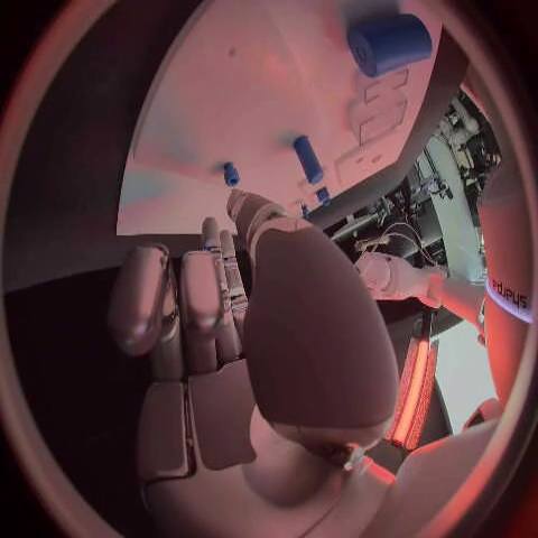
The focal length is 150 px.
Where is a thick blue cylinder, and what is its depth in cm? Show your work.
Location: (308, 161)
Edge pixels: (299, 136), (317, 182)
Span in pixels = √((317 − 299)² + (182 − 136)²) = 49 px
Physical span ≈ 4.4 cm
Depth = focal length × physical span ÷ span in pixels = 150 × 4.4 ÷ 49 = 13.5 cm
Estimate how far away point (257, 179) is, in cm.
17.3
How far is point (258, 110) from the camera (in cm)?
9.2
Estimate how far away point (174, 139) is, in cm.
8.3
